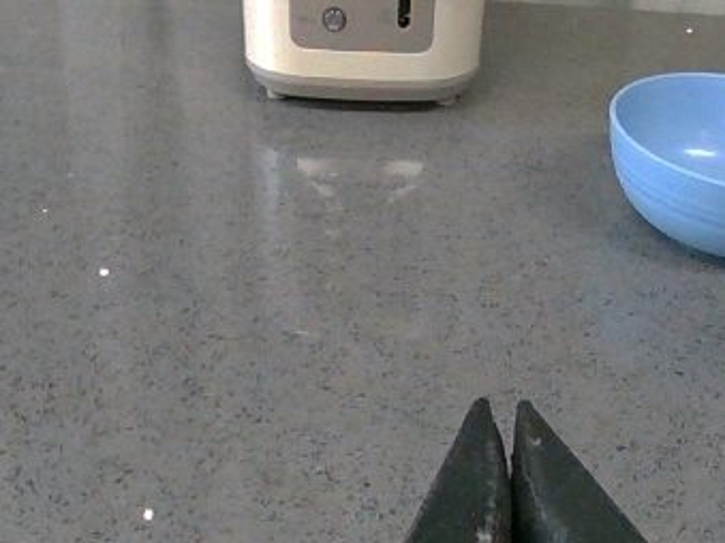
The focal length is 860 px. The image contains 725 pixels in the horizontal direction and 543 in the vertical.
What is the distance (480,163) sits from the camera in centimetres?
48.4

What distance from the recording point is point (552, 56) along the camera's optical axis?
639mm

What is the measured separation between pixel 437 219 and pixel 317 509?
0.193m

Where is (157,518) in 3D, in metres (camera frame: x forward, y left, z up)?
(0.277, 0.065, -0.079)

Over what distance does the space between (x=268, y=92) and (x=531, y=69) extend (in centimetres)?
19.4

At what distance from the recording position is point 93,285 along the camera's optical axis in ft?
1.256

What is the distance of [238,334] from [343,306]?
0.153 ft

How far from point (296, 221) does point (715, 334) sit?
0.205 meters

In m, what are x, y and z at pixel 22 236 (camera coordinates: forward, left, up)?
(0.416, 0.162, 0.017)

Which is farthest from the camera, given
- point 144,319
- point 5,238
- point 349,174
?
point 349,174

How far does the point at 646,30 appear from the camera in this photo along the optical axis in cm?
69.6

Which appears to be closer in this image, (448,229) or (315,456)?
(315,456)

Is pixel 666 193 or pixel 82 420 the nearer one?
pixel 82 420

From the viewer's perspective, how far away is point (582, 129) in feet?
1.720

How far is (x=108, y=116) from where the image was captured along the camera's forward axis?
53.2 centimetres

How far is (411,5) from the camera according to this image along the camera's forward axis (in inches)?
19.28

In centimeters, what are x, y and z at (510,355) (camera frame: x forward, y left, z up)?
(34.5, -6.0, -3.4)

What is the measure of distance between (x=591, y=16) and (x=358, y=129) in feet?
1.039

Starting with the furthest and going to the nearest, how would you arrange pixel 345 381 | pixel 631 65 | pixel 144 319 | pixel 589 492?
pixel 631 65 > pixel 144 319 > pixel 345 381 > pixel 589 492

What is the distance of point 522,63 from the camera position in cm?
62.3

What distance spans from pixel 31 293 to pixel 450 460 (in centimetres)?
32.6

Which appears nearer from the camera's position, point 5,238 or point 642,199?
point 642,199

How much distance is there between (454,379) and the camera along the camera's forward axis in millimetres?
334
